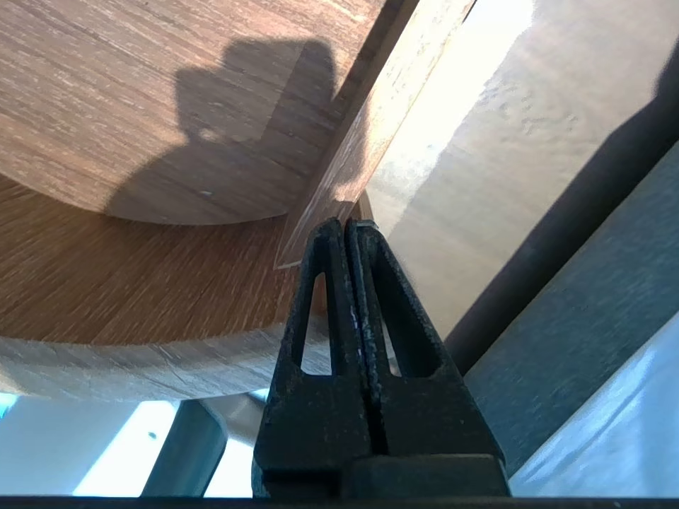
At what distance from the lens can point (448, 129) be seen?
2.034 feet

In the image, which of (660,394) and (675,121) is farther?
(675,121)

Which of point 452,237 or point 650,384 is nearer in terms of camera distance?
point 650,384

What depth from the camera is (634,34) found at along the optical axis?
0.578m

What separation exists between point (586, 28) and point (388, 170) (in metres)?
0.292

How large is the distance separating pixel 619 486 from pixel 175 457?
1.354 ft

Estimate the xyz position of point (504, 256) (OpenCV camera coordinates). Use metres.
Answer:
(0.254, 0.003, 0.731)

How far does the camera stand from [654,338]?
46.8cm

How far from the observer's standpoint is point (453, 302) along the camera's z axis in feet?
2.531

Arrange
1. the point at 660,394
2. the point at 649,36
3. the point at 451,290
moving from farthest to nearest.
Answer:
the point at 451,290 → the point at 649,36 → the point at 660,394

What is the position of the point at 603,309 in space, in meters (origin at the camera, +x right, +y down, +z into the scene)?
(0.307, 0.064, 0.557)

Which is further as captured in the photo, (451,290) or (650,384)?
(451,290)

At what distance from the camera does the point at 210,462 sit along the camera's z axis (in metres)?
0.265

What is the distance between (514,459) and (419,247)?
0.316 m

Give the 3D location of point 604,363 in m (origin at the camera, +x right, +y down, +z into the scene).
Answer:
(0.284, 0.118, 0.514)

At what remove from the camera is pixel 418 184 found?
0.674 metres

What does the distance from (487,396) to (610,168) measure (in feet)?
1.152

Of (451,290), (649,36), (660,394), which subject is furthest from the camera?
(451,290)

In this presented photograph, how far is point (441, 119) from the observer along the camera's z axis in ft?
2.009

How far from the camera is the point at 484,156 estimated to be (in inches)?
25.00

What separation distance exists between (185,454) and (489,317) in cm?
61.7

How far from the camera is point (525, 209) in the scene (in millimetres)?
676

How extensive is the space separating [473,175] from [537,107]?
0.114m
